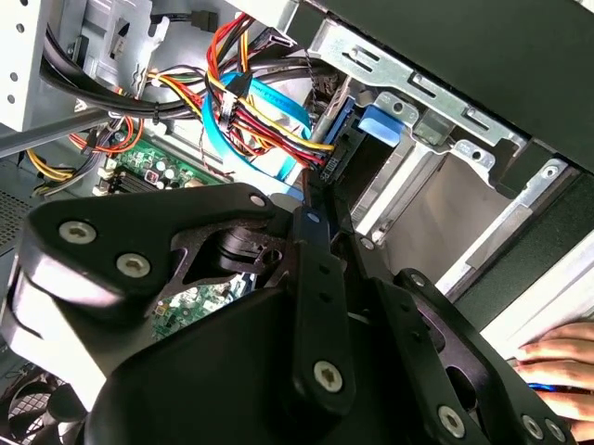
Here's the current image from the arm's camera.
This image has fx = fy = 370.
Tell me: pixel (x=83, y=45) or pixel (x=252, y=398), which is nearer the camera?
pixel (x=252, y=398)

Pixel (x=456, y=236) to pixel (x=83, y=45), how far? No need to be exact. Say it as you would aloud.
thirty centimetres

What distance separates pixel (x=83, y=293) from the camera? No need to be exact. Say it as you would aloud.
seven centimetres

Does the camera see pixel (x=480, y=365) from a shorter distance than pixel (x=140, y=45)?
yes

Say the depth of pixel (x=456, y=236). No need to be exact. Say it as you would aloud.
twenty-one centimetres

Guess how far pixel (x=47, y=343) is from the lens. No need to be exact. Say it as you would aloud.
seven centimetres

